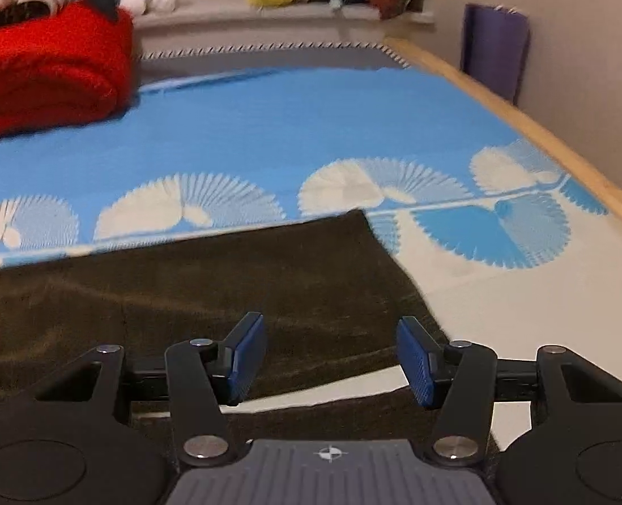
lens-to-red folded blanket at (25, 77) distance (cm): 68.5
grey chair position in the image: Not in frame
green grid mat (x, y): No green grid mat visible
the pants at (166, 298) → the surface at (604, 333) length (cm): 49.3
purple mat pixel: (495, 49)
